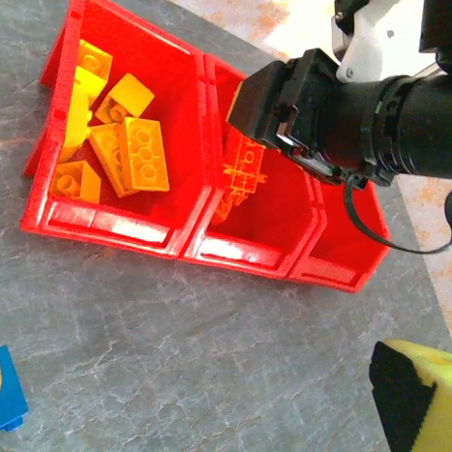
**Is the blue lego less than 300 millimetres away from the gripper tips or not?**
Yep.

